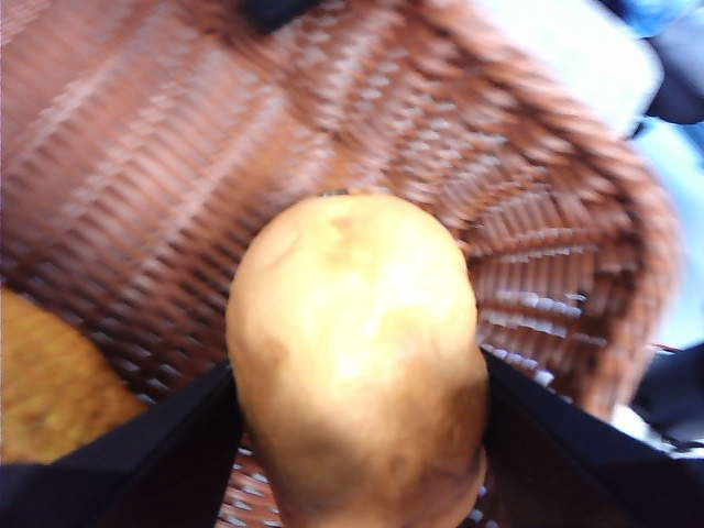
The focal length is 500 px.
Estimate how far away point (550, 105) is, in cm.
18.7
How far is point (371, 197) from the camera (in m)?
0.113
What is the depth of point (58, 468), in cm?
7.3
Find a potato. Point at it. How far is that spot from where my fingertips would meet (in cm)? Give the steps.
Where the fingertips would meet: pixel (359, 365), depth ≈ 13.3 cm
Potato: pixel (358, 362), depth ≈ 9.1 cm
Forward = object depth - fingertip depth = 9.1 - 13.3 = -4.2 cm
Right of the fingertips ≈ 0.0 cm
Down from the fingertips ≈ -0.9 cm
Straight-line distance = sqrt(forward^2 + right^2 + down^2) = sqrt((-4.2)^2 + 0.0^2 + (-0.9)^2) = 4.3 cm
